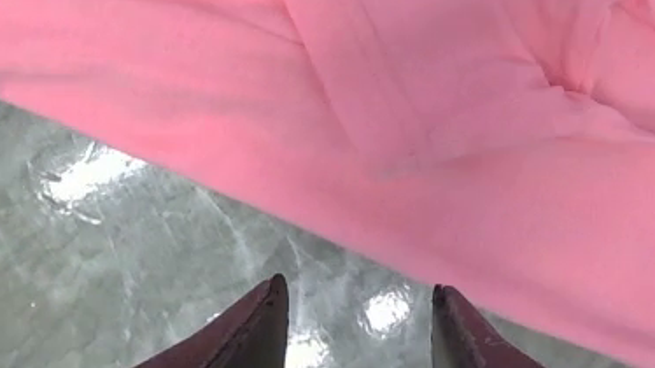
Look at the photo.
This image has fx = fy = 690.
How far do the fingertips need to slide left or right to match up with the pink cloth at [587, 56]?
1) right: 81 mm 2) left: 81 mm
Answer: 1
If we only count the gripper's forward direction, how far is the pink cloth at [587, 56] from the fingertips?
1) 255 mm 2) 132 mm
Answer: 2
